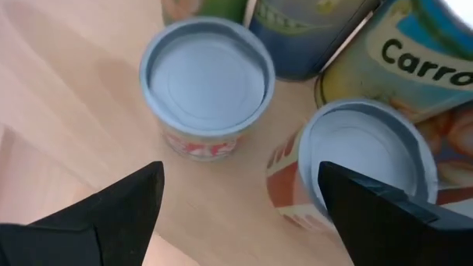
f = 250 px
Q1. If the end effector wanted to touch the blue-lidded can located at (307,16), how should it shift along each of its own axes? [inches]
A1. right: 1.3 inches, up: 2.5 inches, forward: 1.9 inches

